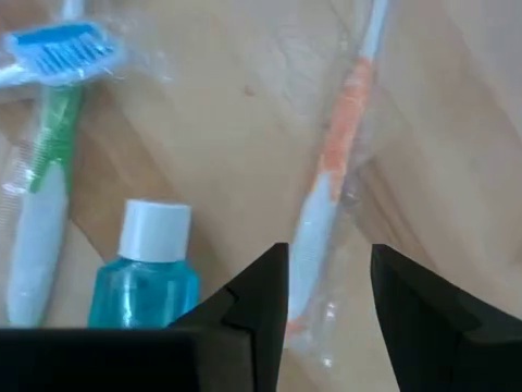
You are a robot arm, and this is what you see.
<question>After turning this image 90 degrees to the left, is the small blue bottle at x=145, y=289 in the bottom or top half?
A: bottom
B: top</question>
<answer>A</answer>
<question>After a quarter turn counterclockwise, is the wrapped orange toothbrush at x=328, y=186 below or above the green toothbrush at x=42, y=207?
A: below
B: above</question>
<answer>B</answer>
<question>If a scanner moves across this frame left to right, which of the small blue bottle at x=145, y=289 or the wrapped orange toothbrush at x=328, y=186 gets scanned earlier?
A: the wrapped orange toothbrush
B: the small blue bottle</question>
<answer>B</answer>
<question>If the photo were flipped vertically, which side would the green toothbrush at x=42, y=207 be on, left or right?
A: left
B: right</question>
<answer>A</answer>
